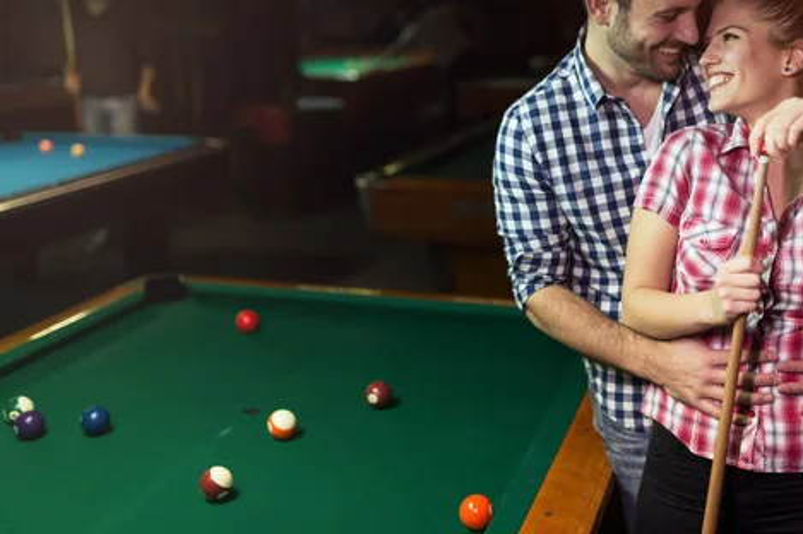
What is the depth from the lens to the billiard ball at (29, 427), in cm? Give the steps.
Edge pixels: (13, 425), (46, 425)
Real size across the view ≈ 6.2 cm
Size in the image = 46 - 13 = 33 px
Focal length ≈ 980 px
Depth = focal length · real size / size in the image = 980 · 6.2 / 33 = 184.1 cm
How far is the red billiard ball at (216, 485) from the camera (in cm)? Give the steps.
Edge pixels: (216, 465), (216, 501)
Real size across the view ≈ 6.0 cm
Size in the image = 501 - 465 = 36 px
Depth = focal length · real size / size in the image = 980 · 6.0 / 36 = 163.3 cm
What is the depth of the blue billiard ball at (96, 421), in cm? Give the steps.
Edge pixels: (80, 421), (111, 421)
Real size across the view ≈ 5.9 cm
Size in the image = 111 - 80 = 31 px
Depth = focal length · real size / size in the image = 980 · 5.9 / 31 = 186.5 cm
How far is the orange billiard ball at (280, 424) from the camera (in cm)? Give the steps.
Edge pixels: (282, 408), (282, 440)
Real size across the view ≈ 6.1 cm
Size in the image = 440 - 408 = 32 px
Depth = focal length · real size / size in the image = 980 · 6.1 / 32 = 186.8 cm
